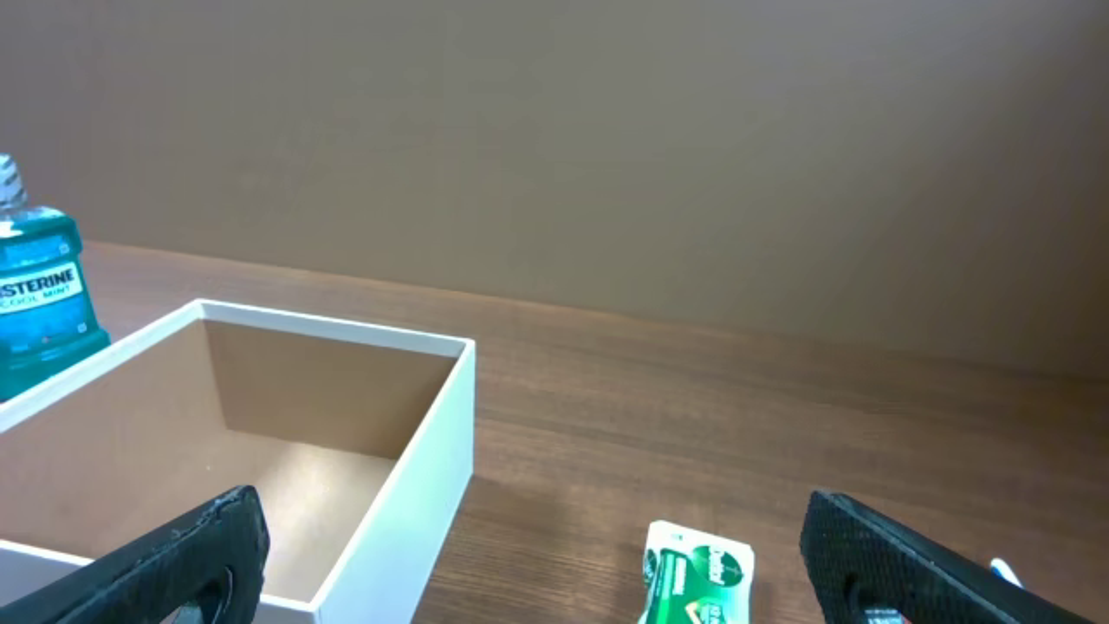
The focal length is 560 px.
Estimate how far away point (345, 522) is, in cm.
33.0
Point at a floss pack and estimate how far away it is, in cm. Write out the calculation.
Location: (697, 581)
Edge pixels: (644, 572), (752, 580)
Size in the image = √((752 − 644)² + (580 − 572)²) = 108 px
Real size ≈ 5.4 cm
Depth = focal length × real size / size in the image = 560 × 5.4 / 108 = 28.0 cm
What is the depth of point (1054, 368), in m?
0.58
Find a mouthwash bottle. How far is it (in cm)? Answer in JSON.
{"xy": [35, 304], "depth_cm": 39.6}
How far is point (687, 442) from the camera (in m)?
0.43
